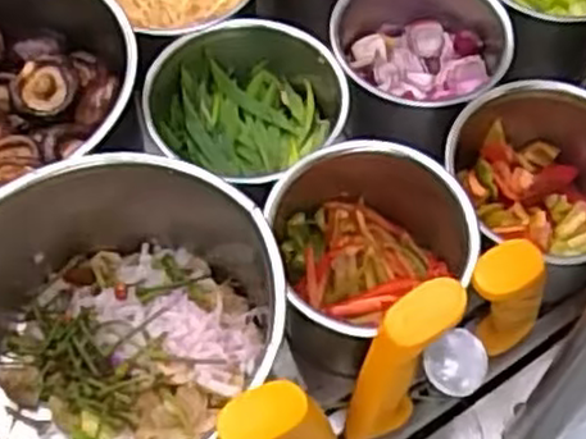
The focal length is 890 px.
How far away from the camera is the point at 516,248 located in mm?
449

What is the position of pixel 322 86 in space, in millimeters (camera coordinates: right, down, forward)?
(21, -94, 620)

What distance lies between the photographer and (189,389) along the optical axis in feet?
1.724

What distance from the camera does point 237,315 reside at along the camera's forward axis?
1.776 ft

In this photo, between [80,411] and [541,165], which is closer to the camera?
[80,411]

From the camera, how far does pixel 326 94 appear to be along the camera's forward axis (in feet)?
2.036

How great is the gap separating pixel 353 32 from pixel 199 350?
0.255 meters

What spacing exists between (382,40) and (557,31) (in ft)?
0.396

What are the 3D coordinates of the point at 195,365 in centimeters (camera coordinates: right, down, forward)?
(-5.4, 8.2, 52.6)

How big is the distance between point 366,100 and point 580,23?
159mm

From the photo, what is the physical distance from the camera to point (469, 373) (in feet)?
1.489

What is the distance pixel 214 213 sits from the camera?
56.7 cm

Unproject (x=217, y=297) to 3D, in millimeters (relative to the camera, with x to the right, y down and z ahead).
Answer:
(-44, 46, 547)

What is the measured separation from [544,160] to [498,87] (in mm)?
74

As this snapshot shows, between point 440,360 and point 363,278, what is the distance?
0.362ft

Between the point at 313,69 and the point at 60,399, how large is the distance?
0.863 feet

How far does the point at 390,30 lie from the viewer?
2.087ft

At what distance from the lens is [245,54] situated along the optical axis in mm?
600

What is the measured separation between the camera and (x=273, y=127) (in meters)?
0.604
